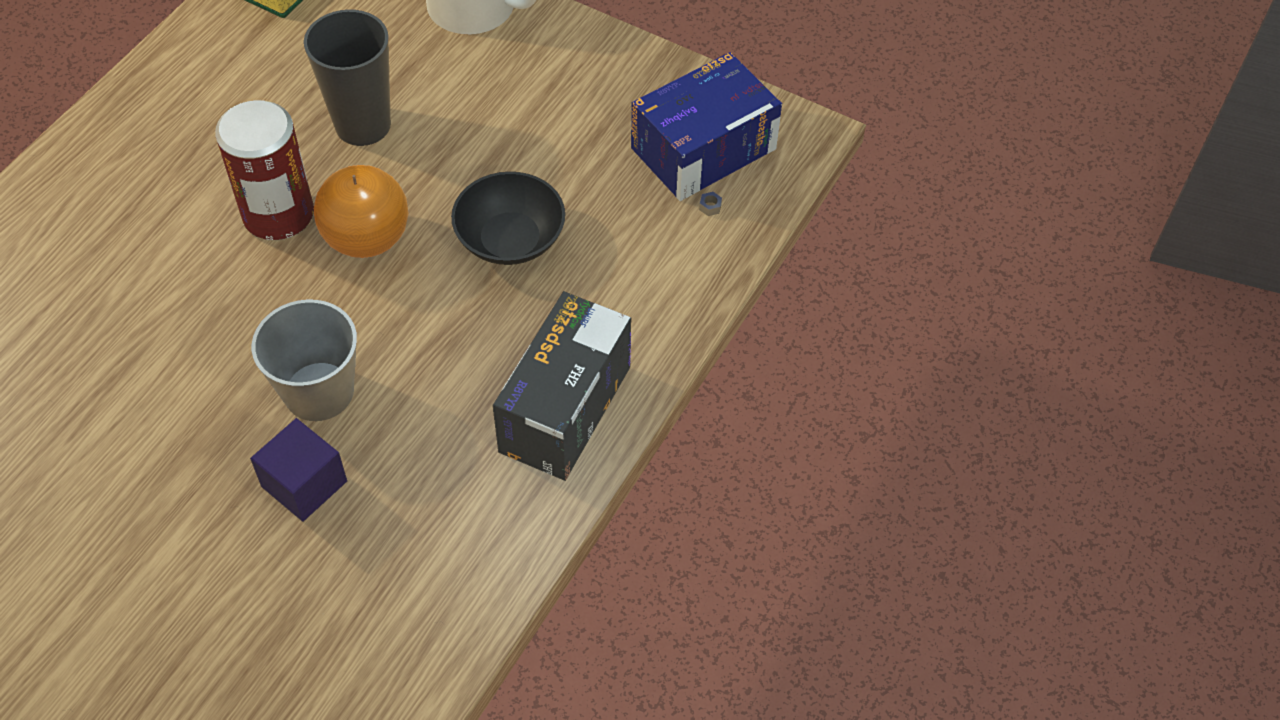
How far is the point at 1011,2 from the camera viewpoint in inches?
114.68

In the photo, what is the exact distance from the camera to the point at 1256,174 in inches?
92.36

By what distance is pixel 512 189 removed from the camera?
1416 mm

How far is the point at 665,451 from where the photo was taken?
92.73 inches

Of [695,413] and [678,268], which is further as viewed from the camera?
[695,413]

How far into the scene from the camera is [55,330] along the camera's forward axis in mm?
1343

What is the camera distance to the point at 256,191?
52.70 inches

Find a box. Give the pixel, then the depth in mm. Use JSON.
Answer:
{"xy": [563, 385], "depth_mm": 1229}

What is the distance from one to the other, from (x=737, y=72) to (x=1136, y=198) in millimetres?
1434

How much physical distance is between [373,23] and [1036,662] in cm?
133.6

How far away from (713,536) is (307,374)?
1067mm

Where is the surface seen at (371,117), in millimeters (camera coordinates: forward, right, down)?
(1434, -251, -227)

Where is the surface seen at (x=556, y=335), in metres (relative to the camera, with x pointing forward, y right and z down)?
(1.256, -0.068, -0.020)

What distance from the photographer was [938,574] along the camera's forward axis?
7.374 ft

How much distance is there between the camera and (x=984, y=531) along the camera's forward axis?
2288mm

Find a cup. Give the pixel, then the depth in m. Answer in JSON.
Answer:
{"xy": [308, 356], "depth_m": 1.315}

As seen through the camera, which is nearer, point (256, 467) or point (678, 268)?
point (256, 467)

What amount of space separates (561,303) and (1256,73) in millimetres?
1370

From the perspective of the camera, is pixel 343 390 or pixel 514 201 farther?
pixel 514 201
